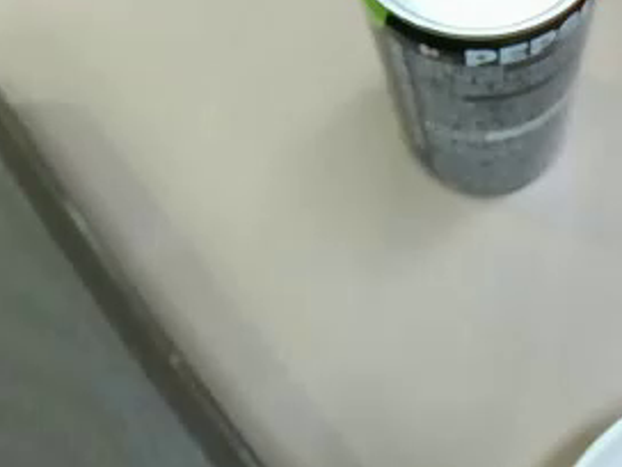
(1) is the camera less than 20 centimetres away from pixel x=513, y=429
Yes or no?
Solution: No.
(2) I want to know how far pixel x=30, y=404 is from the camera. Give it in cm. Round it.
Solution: 24 centimetres.
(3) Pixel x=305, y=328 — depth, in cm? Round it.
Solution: 25 centimetres.
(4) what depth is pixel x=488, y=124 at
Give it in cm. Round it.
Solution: 19 centimetres.
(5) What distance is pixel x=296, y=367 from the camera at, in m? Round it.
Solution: 0.25 metres.
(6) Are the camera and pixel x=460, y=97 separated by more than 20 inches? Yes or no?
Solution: No.
